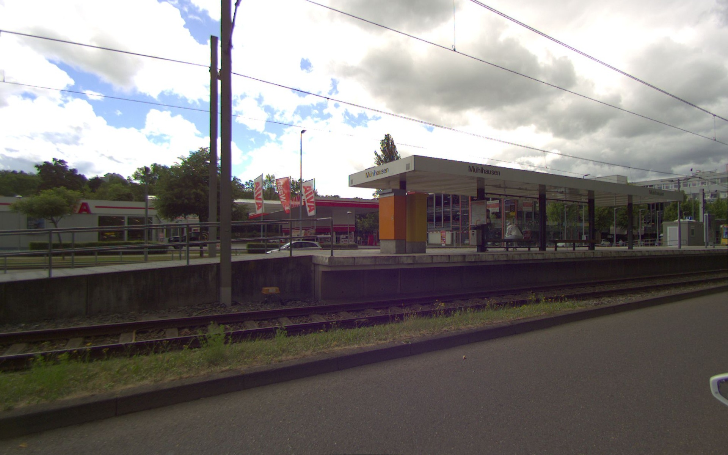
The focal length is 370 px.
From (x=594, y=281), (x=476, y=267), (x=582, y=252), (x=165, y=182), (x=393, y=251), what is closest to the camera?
(x=393, y=251)

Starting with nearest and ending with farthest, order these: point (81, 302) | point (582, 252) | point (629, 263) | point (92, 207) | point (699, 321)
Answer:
point (699, 321) < point (81, 302) < point (582, 252) < point (629, 263) < point (92, 207)

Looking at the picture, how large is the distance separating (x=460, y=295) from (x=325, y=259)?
12.1ft

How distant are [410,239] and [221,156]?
6681mm

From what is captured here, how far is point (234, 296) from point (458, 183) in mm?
8822

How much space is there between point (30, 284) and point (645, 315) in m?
11.3

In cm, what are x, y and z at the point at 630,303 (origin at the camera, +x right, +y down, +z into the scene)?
(542, 144, 768)

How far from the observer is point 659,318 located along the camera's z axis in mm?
6584

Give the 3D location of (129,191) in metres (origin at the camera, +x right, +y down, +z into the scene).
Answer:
(-48.45, -7.67, 76.15)

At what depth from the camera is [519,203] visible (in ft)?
210

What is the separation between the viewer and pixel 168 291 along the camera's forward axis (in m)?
8.06

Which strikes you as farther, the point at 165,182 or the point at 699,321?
the point at 165,182

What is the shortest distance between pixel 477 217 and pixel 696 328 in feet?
28.5

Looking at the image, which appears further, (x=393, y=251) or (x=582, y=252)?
(x=582, y=252)

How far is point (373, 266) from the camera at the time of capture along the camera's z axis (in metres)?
9.48

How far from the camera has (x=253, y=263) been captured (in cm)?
896

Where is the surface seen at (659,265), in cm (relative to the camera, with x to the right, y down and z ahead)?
(1454, 166, 1851)

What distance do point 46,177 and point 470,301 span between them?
87.6 m

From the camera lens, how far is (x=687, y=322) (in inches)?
247

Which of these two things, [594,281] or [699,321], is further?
[594,281]

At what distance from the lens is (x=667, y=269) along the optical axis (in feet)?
51.8

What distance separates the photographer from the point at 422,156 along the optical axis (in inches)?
418

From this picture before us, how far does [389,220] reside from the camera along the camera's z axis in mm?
11975
